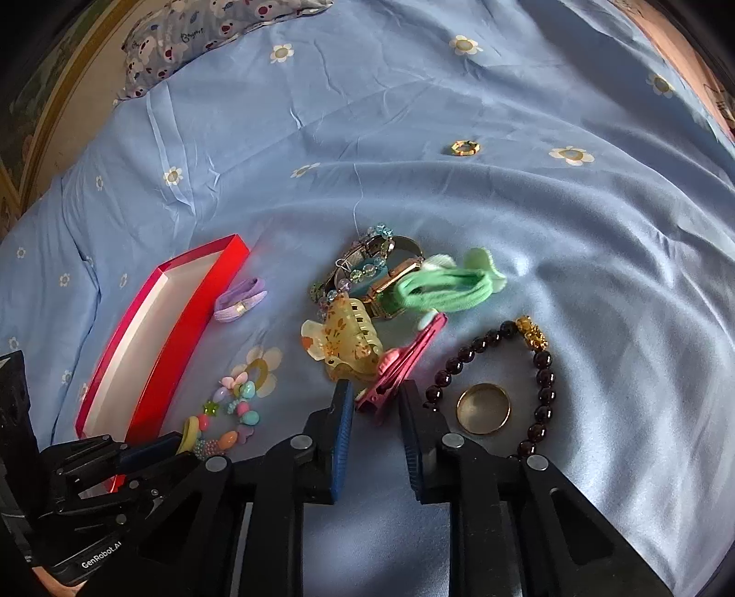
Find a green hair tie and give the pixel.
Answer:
(445, 283)

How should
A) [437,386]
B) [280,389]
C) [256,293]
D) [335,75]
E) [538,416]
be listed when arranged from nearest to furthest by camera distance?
[538,416] → [437,386] → [280,389] → [256,293] → [335,75]

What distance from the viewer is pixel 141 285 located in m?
0.449

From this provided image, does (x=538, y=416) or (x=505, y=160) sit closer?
(x=538, y=416)

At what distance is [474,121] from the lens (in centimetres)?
27.9

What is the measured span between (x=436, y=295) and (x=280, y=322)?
111 millimetres

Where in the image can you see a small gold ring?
(465, 147)

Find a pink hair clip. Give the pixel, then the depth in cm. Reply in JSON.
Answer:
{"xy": [399, 367], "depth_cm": 12.1}

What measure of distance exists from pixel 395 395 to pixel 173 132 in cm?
65.8

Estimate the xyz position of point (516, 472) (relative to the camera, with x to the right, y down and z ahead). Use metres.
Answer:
(0.042, 0.046, 0.066)

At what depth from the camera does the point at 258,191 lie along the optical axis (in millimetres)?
377

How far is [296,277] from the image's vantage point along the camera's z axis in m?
0.214

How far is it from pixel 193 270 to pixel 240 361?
9.00 inches

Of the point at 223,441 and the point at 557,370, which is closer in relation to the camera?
the point at 557,370

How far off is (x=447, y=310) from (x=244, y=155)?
48.7cm

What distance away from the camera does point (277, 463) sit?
0.069 meters

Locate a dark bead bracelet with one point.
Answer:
(528,362)

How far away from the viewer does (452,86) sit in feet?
0.981

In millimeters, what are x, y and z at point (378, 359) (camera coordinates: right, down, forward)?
(2, 19, 123)

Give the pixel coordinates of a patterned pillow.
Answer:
(201,27)

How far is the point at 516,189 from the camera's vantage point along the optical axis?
0.525ft

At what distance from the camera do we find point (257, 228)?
0.947 ft

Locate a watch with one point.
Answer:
[377, 271]
